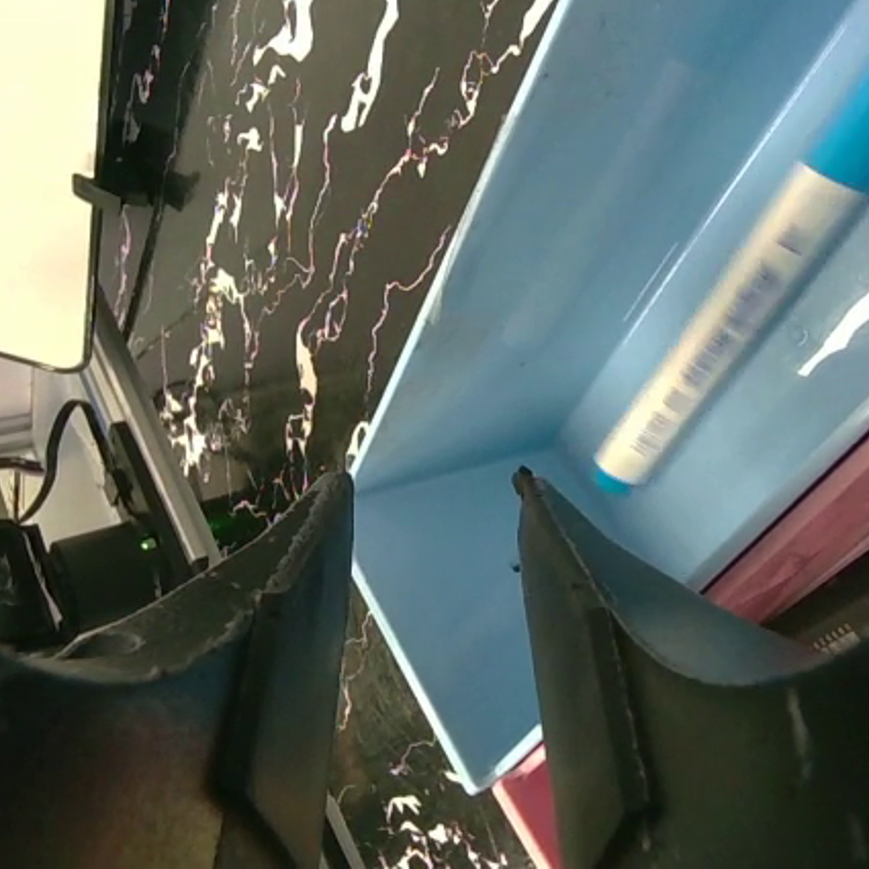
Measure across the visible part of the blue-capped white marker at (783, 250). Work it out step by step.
Real size ≈ 1.3 cm
Edges: (754, 229), (806, 268)
Size in pixels = sqrt((806 - 754)^2 + (268 - 229)^2) = 65 px
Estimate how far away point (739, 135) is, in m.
0.16
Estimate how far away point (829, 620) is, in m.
0.16
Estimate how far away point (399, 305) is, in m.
0.29
